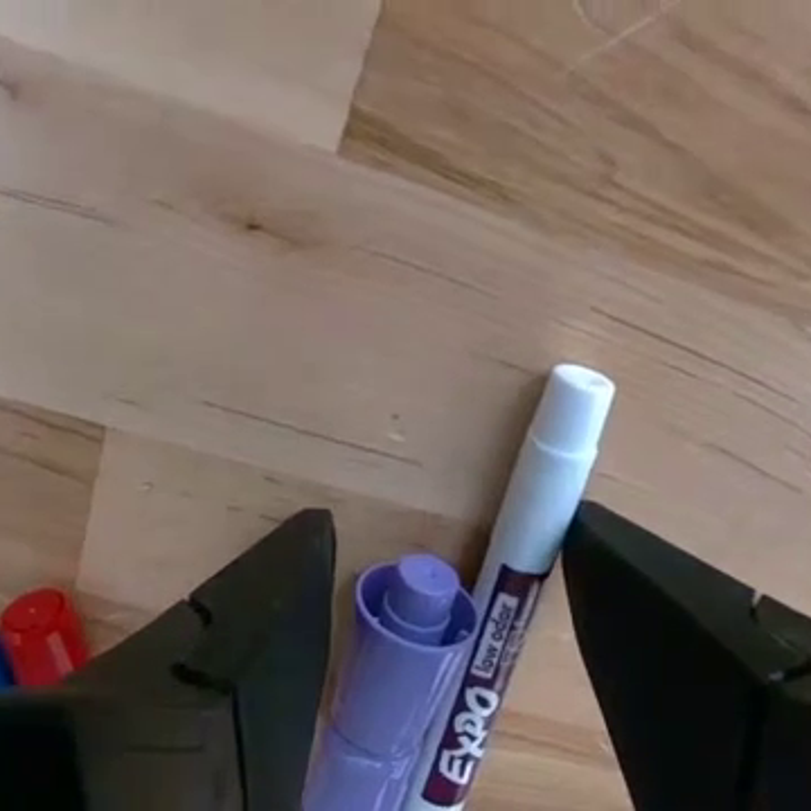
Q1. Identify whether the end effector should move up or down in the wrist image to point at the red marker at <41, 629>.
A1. down

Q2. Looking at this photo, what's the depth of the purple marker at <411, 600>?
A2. 10.0cm

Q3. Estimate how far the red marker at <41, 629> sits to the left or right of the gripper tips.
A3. left 5.9cm

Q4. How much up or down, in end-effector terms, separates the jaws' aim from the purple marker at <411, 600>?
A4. down 0.4cm

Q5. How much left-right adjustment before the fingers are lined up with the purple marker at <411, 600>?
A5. left 0.7cm

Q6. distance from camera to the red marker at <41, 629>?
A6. 10.4cm

